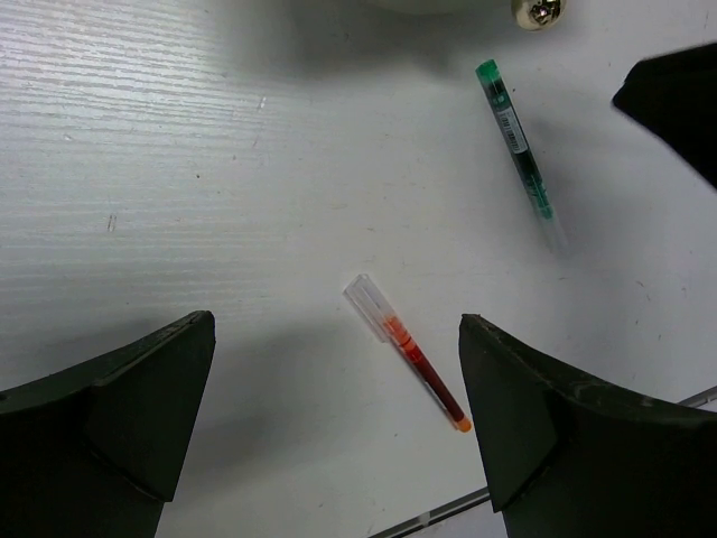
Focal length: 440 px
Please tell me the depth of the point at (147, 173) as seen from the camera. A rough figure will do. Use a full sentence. The camera is separated from the point at (147, 173) by 18 cm.
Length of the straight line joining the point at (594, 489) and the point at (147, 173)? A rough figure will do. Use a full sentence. The real-world distance between the point at (594, 489) and the point at (147, 173) is approximately 18 cm.
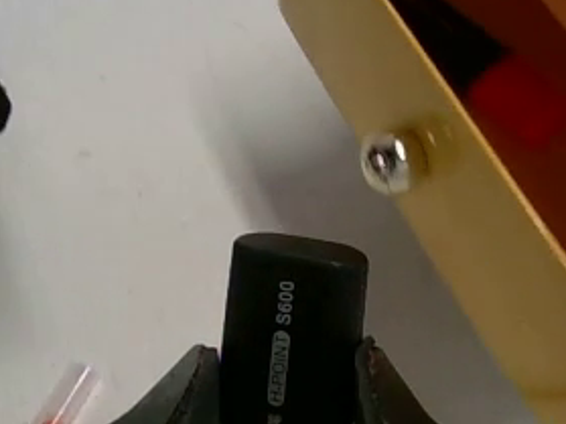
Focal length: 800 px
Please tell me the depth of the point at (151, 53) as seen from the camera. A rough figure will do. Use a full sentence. The camera is separated from the point at (151, 53) by 46 cm.
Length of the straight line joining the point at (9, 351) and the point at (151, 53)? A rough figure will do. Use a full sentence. The real-world distance between the point at (9, 351) and the point at (151, 53) is approximately 18 cm.
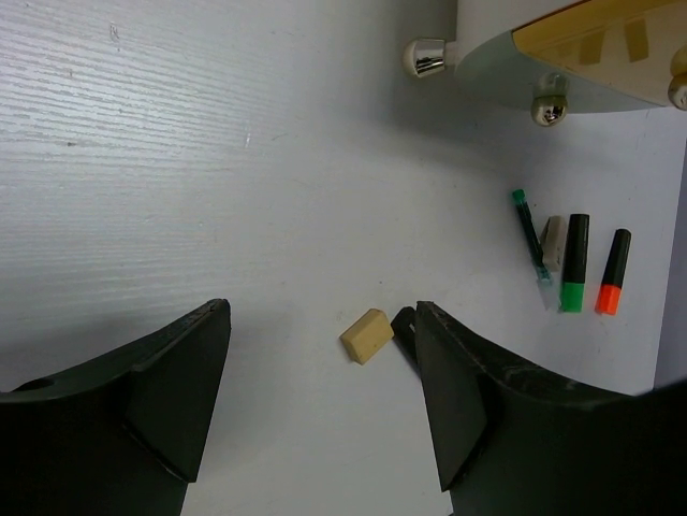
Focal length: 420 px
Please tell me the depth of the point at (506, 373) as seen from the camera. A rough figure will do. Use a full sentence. The camera is separated from the point at (506, 373) by 8 cm.
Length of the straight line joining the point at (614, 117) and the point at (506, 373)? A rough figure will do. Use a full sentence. The real-world distance between the point at (614, 117) and the point at (506, 373) is approximately 52 cm.
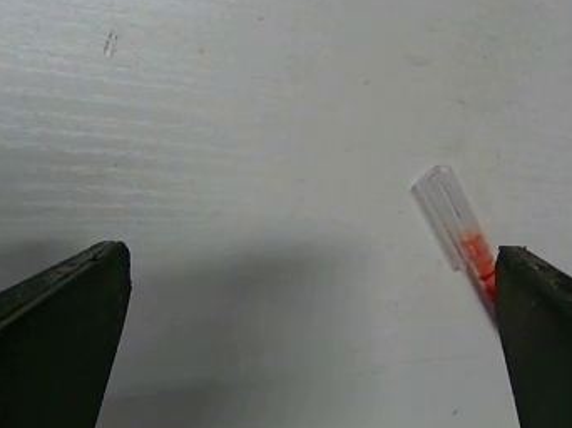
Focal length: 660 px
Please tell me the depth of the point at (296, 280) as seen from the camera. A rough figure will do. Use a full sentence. The camera is separated from the point at (296, 280) by 23 cm.
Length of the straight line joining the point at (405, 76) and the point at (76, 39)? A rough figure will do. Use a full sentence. The real-world distance between the point at (405, 76) and the point at (76, 39) is approximately 11 cm.
